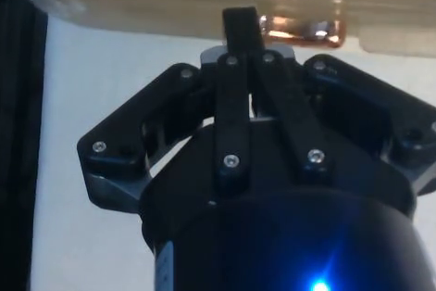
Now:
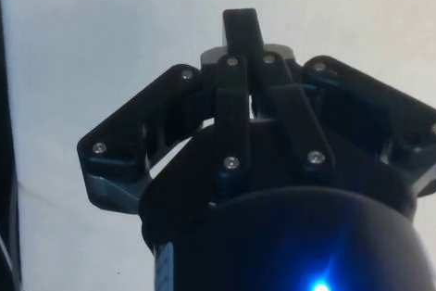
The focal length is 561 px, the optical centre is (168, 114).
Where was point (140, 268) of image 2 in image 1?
out of view
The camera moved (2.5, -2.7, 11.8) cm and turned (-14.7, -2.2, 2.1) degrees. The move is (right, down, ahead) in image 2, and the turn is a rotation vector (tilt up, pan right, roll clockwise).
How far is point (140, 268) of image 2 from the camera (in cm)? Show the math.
Match in image 1: out of view, so can't triangulate
Depth: about 66.5 cm
